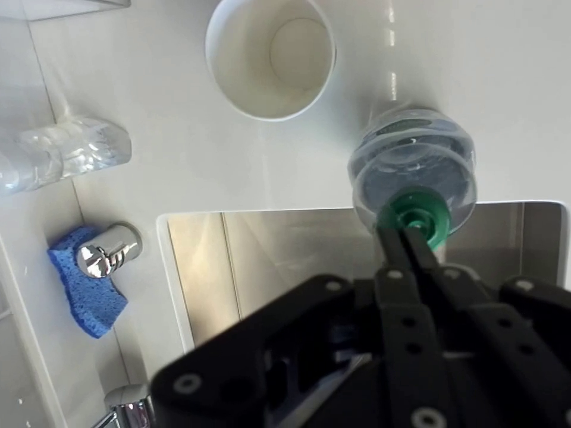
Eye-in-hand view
Give me the range from the camera to the point at (407,248). [inches] Roughly is fine. Reply in plain English. Relative to the camera, the point at (407,248) sits at a depth of 6in.
How long would a straight line from the point at (28,179) to the point at (407,248) be (inches)? Roughly is fine. Reply in plain English. As the crow flies, the point at (28,179) to the point at (407,248) is 13in.
Need depth of the point at (28,179) from the camera. [inches] Roughly is fine. Reply in plain English. The distance from the camera to the point at (28,179) is 15in.
The point at (414,70) is less than 40in from camera, true? Return a boolean. true
